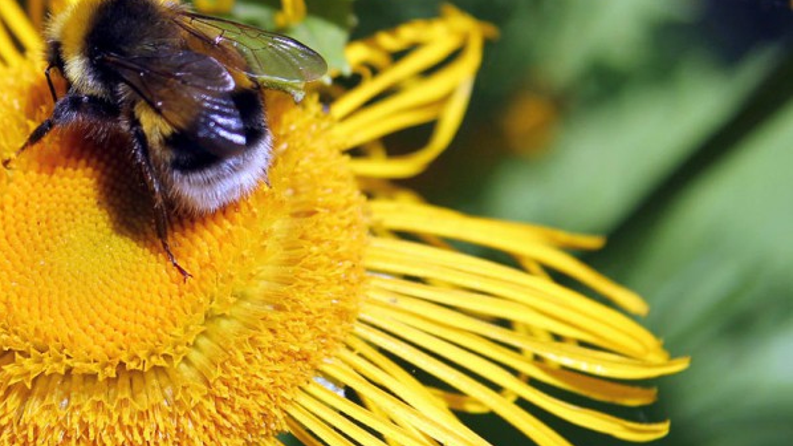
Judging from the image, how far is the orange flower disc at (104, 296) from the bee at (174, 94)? 17 mm
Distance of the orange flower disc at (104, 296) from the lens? 150 mm
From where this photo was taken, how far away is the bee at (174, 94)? 144 mm
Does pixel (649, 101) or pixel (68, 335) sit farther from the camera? pixel (649, 101)
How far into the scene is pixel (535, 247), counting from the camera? 163 mm
